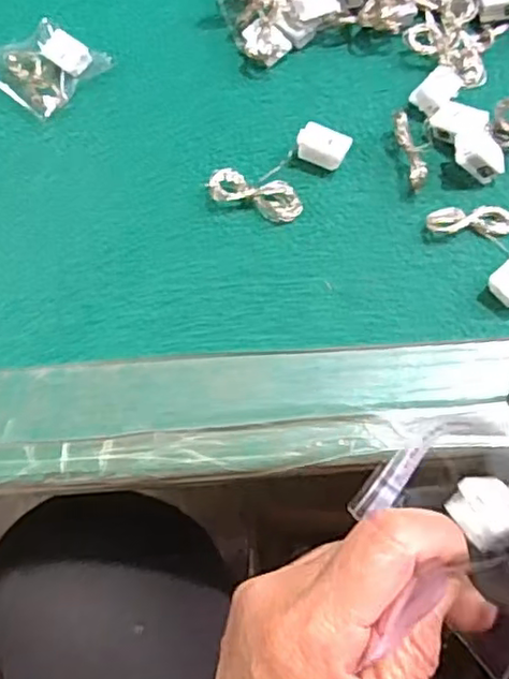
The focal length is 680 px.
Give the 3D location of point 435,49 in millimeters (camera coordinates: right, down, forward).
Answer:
(110, -176, 400)

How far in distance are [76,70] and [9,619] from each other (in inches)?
12.99

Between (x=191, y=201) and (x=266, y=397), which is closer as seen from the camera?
(x=266, y=397)

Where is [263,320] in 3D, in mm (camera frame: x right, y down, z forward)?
(5, -10, 352)

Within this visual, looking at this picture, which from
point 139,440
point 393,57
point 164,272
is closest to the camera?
point 139,440

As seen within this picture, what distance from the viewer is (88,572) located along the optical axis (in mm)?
390

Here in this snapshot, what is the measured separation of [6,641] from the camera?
15.89 inches

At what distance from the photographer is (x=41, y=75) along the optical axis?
420 millimetres

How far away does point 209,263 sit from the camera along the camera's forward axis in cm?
36.6

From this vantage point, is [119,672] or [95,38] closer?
[119,672]

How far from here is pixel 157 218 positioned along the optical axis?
380mm

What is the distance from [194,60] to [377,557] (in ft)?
1.100

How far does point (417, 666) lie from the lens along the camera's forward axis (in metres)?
0.222

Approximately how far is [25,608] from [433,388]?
0.260 meters

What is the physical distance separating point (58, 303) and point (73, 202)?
0.206 ft

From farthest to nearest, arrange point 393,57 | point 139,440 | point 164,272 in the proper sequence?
point 393,57 > point 164,272 > point 139,440

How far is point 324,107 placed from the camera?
40.1 cm

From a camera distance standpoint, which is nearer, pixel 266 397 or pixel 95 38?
pixel 266 397

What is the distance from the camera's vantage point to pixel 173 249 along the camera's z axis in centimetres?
37.1

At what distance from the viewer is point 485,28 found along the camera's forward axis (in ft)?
1.340

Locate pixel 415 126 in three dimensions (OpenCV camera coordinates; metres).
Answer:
(0.093, -0.124, 0.385)

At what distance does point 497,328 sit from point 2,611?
318 millimetres

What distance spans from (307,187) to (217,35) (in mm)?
135
